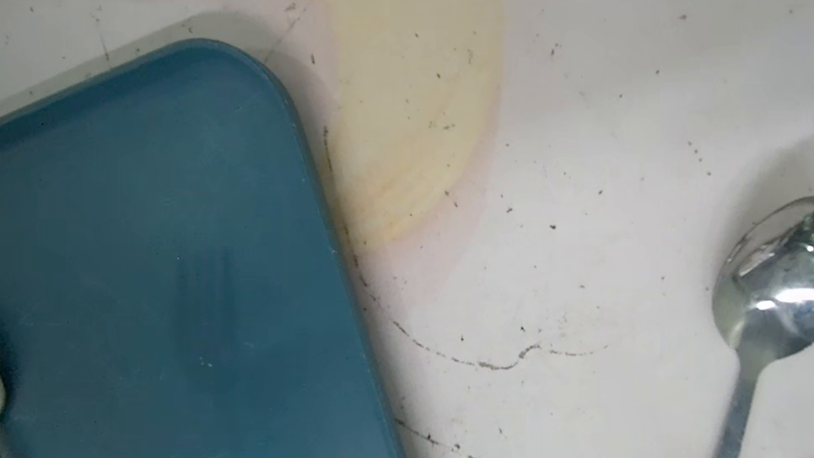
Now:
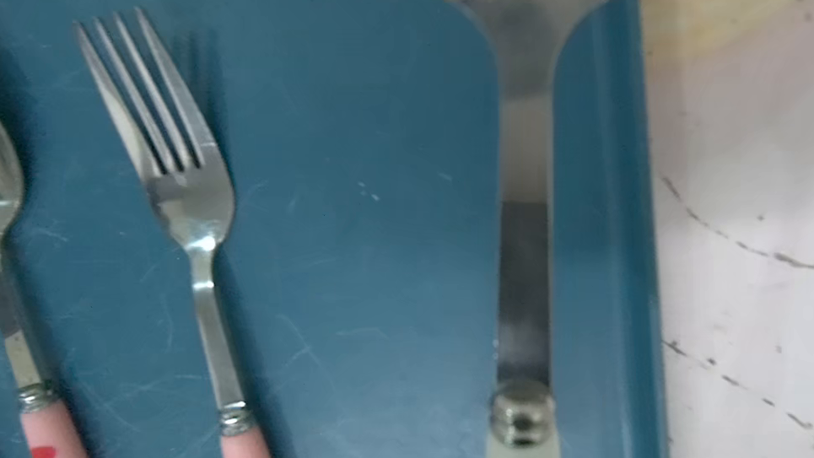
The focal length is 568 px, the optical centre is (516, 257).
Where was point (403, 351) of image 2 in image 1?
out of view
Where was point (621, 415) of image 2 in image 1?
out of view
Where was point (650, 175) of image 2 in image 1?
[381, 321]
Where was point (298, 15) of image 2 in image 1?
[149, 256]
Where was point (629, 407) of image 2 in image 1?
out of view
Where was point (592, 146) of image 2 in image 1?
[338, 309]
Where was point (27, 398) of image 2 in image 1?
out of view
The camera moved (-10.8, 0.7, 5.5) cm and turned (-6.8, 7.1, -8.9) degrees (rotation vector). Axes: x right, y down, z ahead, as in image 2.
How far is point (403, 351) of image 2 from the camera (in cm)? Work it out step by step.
Same point in image 1: out of view, so can't triangulate
Depth by eye ≈ 15.8 cm
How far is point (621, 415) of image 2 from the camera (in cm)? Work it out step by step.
Same point in image 1: out of view, so can't triangulate
Depth by eye ≈ 15.7 cm
